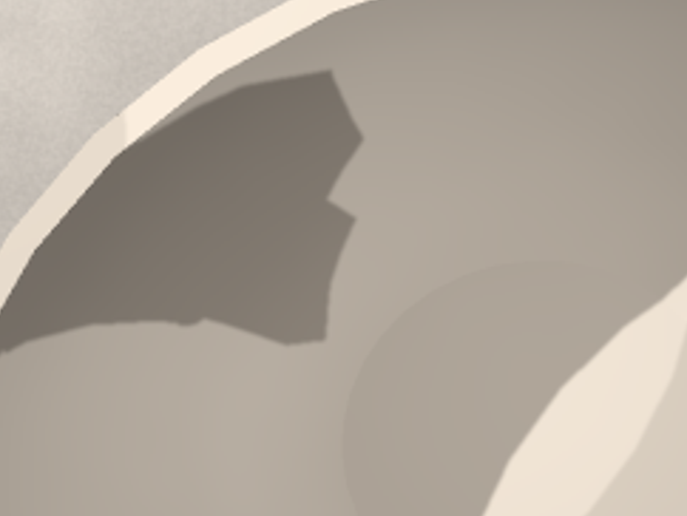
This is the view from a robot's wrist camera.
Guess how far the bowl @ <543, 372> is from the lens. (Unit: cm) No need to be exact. The depth is 16 cm.
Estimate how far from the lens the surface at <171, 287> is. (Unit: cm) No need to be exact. Roughly 14 cm.
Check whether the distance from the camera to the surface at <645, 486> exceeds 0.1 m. Yes.
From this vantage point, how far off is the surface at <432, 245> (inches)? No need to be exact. Its depth is about 6 in.
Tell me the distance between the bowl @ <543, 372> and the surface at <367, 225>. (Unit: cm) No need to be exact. About 4 cm.
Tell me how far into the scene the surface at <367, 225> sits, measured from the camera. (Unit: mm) 152 mm, roughly.
